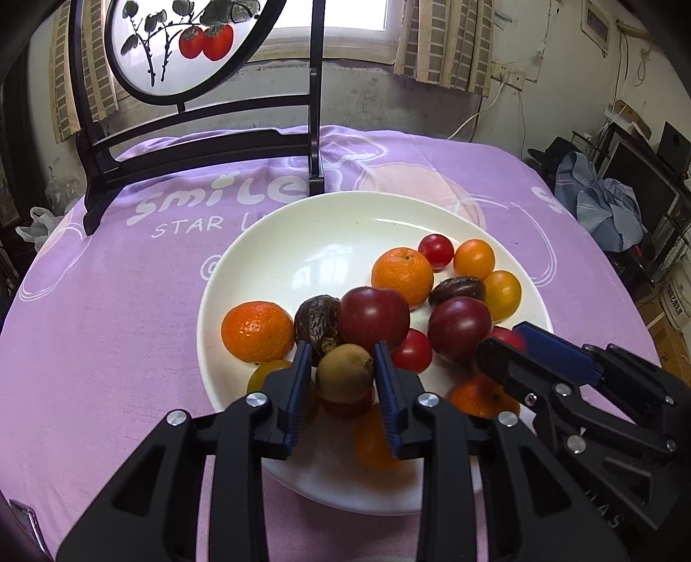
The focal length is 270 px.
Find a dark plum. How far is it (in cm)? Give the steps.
Location: (372, 318)
Edges: (337, 315), (409, 325)
Span in the image = √((409 − 337)² + (325 − 315)²) = 73 px
Actual span ≈ 3.8 cm
Depth = focal length × actual span / span in the image = 270 × 3.8 / 73 = 14.1 cm
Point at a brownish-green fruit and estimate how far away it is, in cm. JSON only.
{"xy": [343, 373], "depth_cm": 10.6}
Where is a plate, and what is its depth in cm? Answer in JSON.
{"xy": [275, 241], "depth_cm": 21.2}
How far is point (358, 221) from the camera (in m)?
0.243
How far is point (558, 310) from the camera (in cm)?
20.2
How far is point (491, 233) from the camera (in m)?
0.265
